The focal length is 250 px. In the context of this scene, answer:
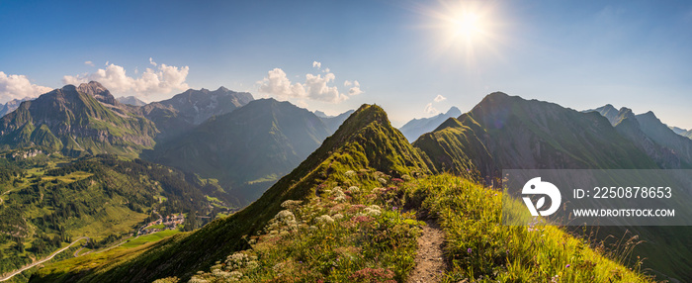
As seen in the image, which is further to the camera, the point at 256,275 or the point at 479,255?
the point at 256,275

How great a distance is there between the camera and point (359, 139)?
61.2 meters

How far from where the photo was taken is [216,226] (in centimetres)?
4428

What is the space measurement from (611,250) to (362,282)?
908 centimetres

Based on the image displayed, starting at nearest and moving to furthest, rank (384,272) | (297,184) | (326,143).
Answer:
(384,272) → (297,184) → (326,143)

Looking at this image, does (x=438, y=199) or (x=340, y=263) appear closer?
(x=340, y=263)

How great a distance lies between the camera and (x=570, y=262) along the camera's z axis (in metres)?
7.31

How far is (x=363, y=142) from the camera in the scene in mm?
60875

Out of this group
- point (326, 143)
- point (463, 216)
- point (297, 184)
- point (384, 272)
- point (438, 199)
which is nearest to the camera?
point (384, 272)

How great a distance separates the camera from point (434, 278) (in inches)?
310

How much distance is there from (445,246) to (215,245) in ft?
114

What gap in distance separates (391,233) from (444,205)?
3.58 m

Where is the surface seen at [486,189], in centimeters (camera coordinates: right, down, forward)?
(691, 235, 1231)

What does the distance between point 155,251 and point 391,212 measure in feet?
193

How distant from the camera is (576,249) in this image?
8.03 meters

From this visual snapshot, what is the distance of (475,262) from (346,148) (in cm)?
4629

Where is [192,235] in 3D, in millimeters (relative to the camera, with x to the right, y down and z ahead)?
(-28975, 17795, 47281)

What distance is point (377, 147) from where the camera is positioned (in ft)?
211

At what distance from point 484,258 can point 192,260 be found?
126 feet

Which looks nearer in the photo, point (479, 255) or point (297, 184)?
point (479, 255)

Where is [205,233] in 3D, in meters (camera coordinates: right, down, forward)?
(-23.59, 15.31, 42.00)

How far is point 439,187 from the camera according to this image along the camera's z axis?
45.4 feet

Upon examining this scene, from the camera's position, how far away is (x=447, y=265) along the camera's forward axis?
837cm
